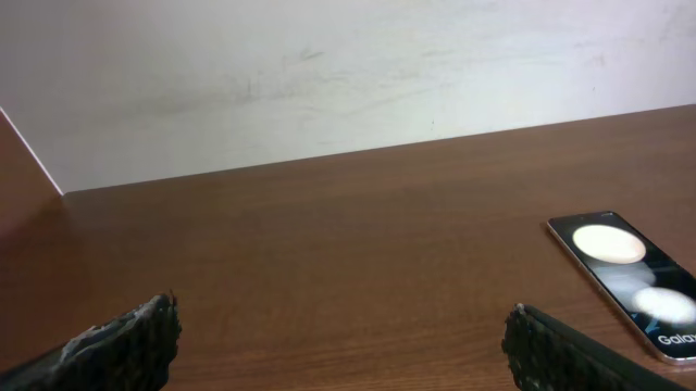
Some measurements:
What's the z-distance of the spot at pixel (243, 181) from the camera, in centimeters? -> 58.8
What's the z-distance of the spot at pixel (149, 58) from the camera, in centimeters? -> 54.2
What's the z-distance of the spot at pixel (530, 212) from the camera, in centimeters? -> 40.3
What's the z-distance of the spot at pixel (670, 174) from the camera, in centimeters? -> 42.4
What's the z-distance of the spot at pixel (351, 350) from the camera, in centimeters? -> 28.3
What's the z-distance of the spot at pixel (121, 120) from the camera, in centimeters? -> 58.8
